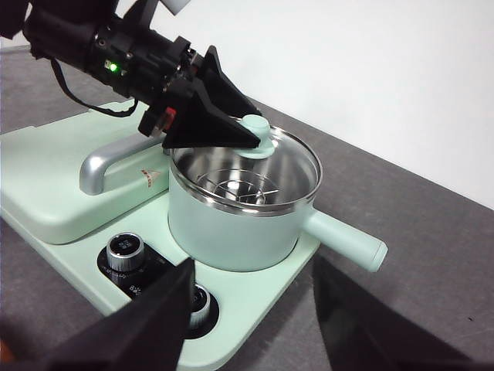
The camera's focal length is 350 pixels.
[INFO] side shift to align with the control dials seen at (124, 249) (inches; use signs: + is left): 4.8
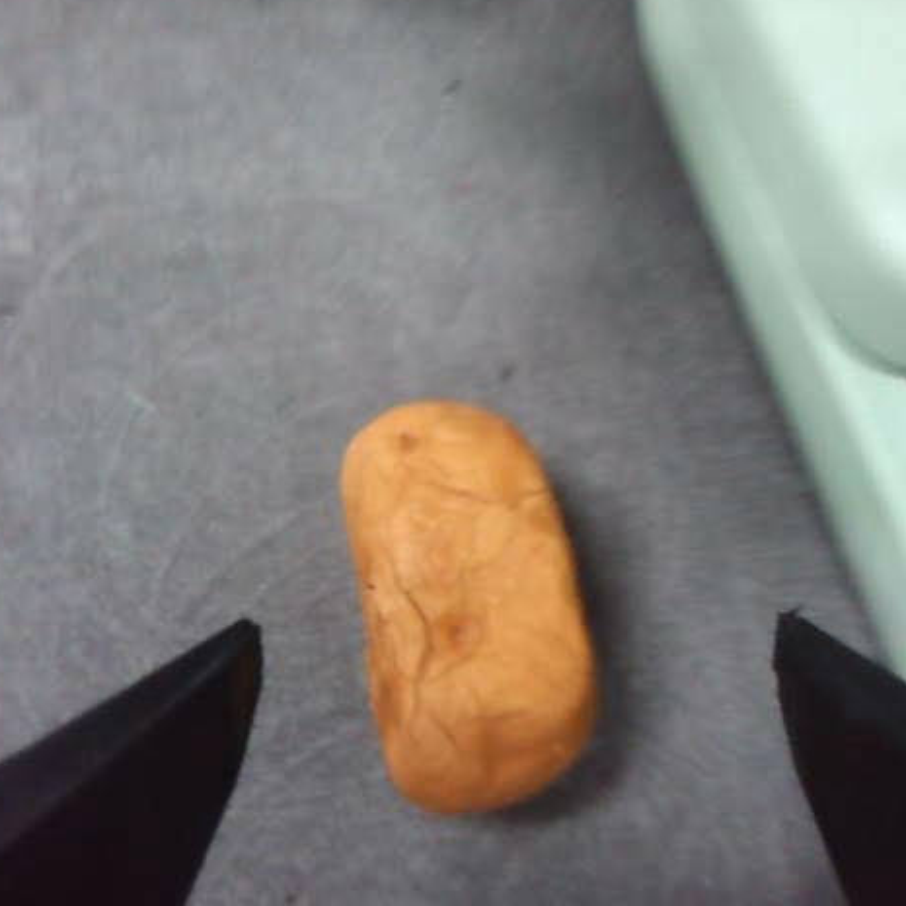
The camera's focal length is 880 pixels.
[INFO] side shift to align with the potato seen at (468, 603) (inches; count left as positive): 0.4
